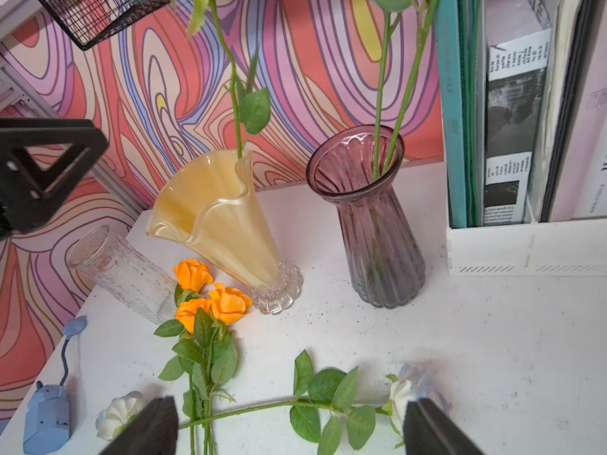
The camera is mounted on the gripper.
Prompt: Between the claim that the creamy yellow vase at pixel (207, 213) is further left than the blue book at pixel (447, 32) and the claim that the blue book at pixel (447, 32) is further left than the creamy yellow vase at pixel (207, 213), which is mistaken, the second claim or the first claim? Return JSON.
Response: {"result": "the second claim"}

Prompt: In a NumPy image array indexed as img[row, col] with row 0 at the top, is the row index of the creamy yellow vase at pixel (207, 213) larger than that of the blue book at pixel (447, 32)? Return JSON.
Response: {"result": "yes"}

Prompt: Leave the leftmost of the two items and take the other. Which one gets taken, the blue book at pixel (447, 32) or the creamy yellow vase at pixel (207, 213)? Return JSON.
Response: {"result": "the blue book"}

